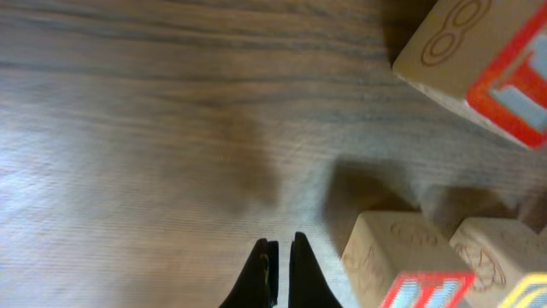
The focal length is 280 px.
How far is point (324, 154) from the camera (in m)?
0.10
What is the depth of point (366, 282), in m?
0.10
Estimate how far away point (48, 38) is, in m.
0.07
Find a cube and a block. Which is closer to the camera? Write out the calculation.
Cube: at (497, 244), depth ≈ 10.9 cm
Block: at (407, 270), depth ≈ 8.7 cm
Compare the depths: 8.7 < 10.9
Answer: block
